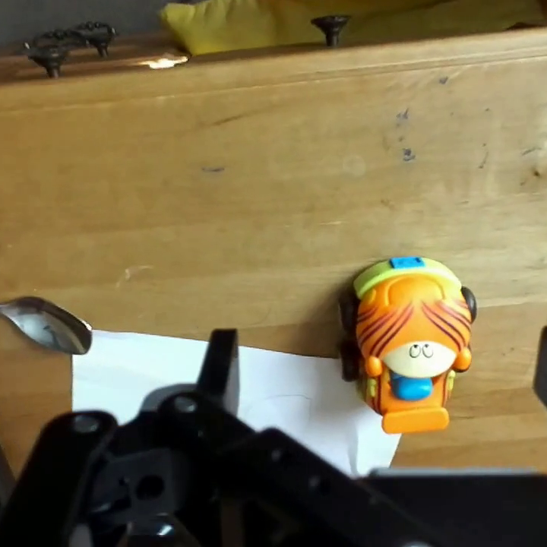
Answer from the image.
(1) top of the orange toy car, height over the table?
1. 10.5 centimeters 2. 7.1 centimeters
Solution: 2. 7.1 centimeters
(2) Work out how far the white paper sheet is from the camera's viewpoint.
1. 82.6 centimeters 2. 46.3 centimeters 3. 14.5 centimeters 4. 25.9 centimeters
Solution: 2. 46.3 centimeters
